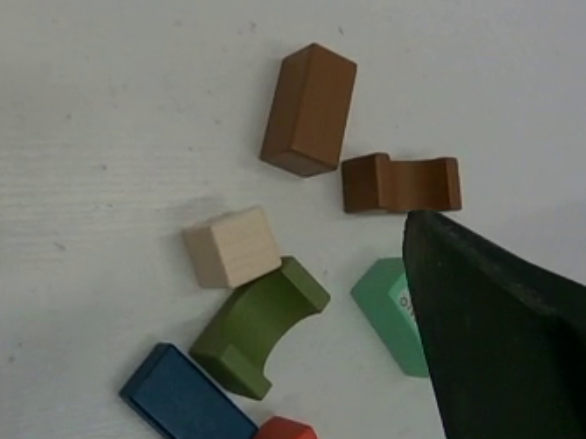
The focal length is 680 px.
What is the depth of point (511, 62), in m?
0.463
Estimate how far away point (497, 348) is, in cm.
9.9
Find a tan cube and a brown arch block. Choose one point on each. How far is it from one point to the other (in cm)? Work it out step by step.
Tan cube: at (231, 249), depth ~ 30.8 cm
Brown arch block: at (380, 184), depth ~ 35.8 cm
Offset across the image ~ 8.2 cm
Depth offset = 35.8 - 30.8 = 5.0 cm
Total distance = sqrt(offset across the image**2 + depth offset**2) = sqrt(8.2**2 + 5.0**2) = 9.6 cm
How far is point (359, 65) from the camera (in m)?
0.398
